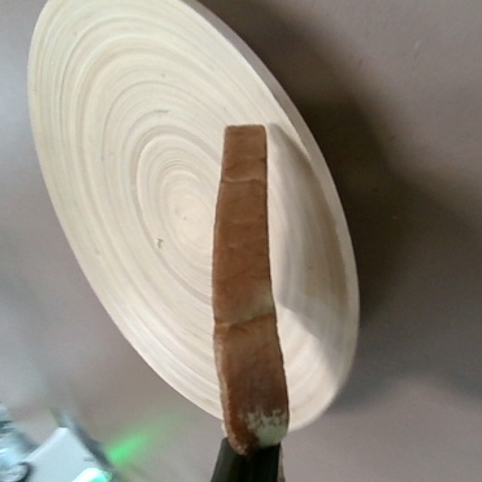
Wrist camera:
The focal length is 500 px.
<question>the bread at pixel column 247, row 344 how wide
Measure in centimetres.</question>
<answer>1.7</answer>
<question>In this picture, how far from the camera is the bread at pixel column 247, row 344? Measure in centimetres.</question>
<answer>14.4</answer>
